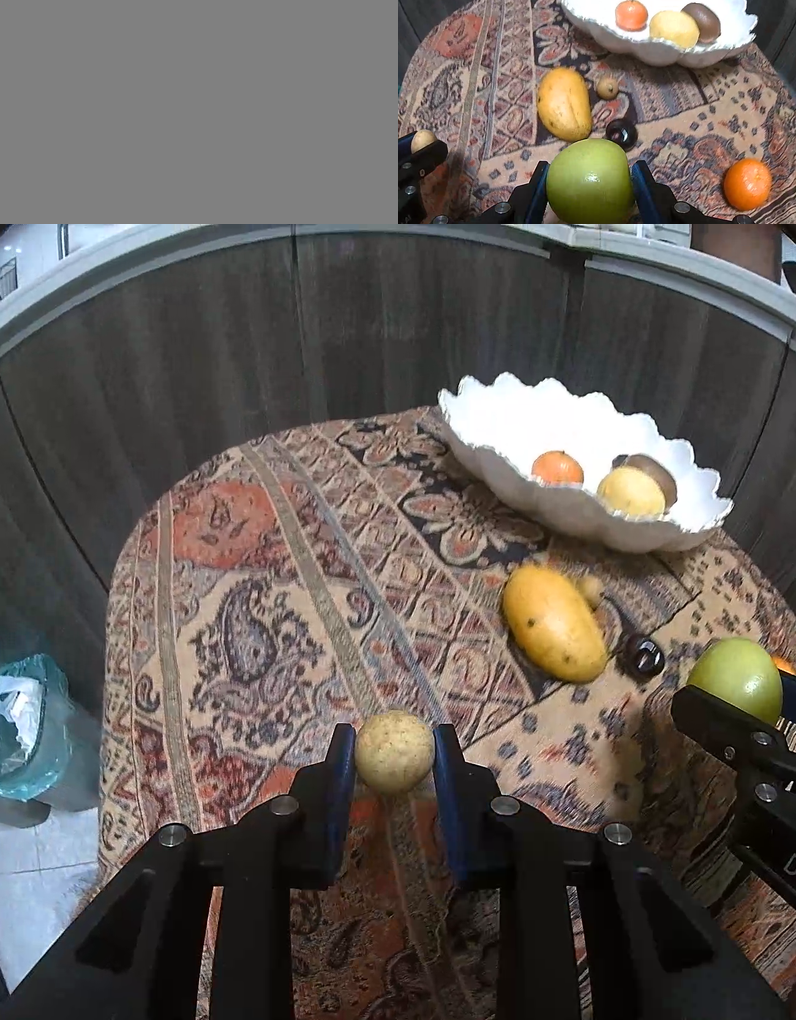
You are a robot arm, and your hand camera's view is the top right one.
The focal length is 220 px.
The range from the camera to the kiwi @ 703,21 is 23.8 cm.
Looking through the camera, the tangerine @ 631,14 is about 26.7 cm away.
Between the small brown fruit @ 607,87 and the dark plum @ 621,135, the one lying at greater depth is the small brown fruit.
